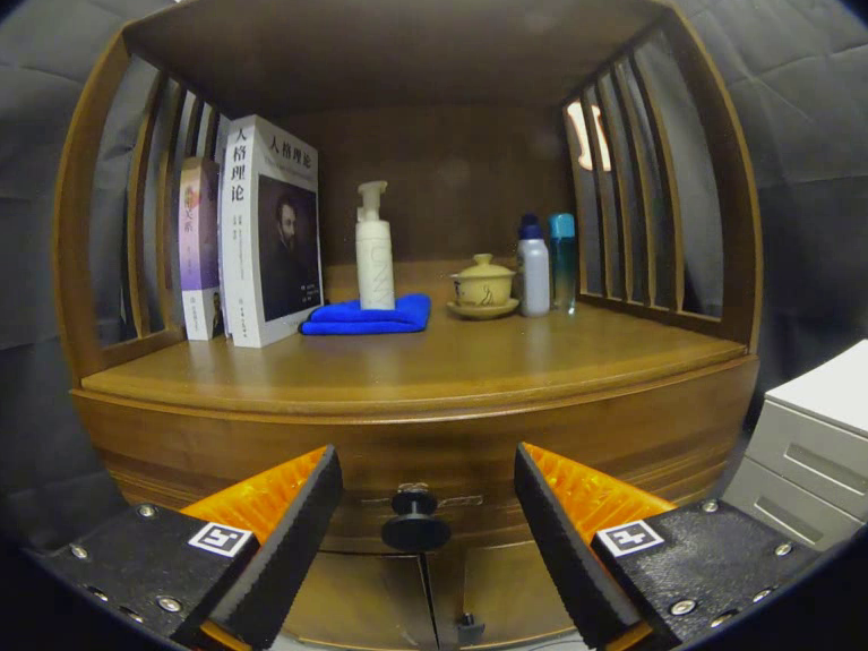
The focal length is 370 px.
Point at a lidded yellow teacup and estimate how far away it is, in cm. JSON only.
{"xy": [484, 287], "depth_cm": 49.7}
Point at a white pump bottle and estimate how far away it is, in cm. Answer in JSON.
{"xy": [372, 251], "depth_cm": 53.8}
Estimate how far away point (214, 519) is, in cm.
8.1
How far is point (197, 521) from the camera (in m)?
0.070
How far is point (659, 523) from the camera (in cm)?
6.5
